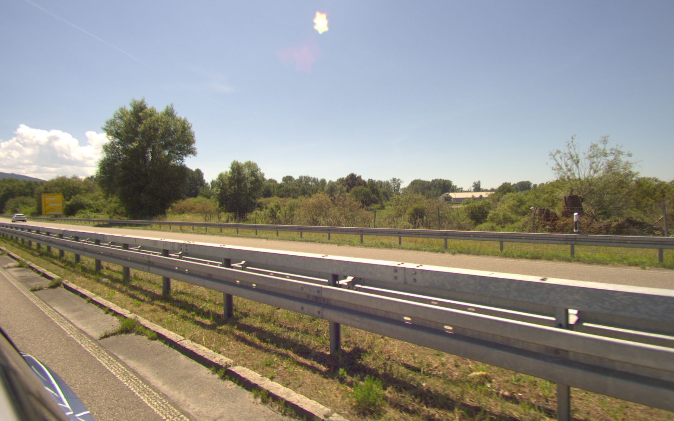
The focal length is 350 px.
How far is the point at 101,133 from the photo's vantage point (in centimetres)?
4384

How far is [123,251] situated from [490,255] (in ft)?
35.2

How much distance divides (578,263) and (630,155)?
1380cm

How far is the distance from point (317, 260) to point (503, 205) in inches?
957

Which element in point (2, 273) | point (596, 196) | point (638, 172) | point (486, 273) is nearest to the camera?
point (486, 273)

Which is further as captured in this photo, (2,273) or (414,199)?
(414,199)

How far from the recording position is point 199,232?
2866cm

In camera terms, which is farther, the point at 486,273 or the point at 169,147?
the point at 169,147

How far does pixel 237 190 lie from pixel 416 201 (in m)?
39.6

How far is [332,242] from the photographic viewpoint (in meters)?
16.4

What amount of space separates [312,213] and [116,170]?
26576 millimetres

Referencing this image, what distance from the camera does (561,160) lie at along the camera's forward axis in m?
20.0

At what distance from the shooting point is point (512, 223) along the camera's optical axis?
26.8 metres

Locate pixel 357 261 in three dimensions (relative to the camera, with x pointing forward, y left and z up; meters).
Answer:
(10.77, -0.79, -1.57)

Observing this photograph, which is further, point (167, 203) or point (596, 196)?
point (167, 203)

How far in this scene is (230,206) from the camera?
59.2m

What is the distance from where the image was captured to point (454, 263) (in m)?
10.0

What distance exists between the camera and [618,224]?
1771 cm

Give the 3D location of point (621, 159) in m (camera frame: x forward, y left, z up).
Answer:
(18.89, -15.63, 2.60)

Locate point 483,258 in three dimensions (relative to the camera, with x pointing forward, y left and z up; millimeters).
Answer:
(11109, -4802, -1510)

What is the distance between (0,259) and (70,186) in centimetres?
7985

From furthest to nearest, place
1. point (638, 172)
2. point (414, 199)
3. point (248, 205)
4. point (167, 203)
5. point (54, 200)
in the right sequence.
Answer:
point (54, 200), point (248, 205), point (167, 203), point (414, 199), point (638, 172)

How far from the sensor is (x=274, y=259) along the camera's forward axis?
11.7 meters
